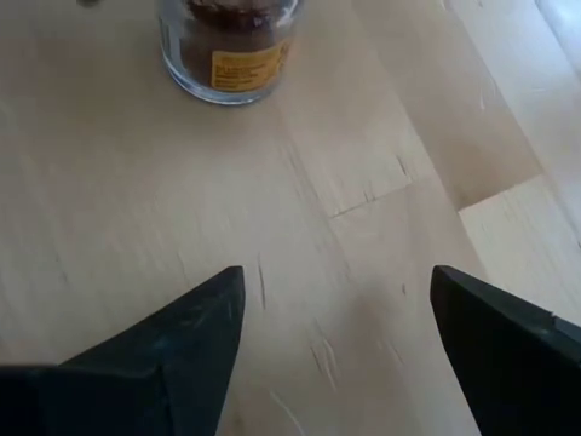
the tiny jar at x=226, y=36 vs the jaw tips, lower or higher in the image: Higher
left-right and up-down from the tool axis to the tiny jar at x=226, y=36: Left 3cm; up 6cm
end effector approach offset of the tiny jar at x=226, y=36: 2cm
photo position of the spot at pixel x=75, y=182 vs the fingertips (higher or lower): Higher
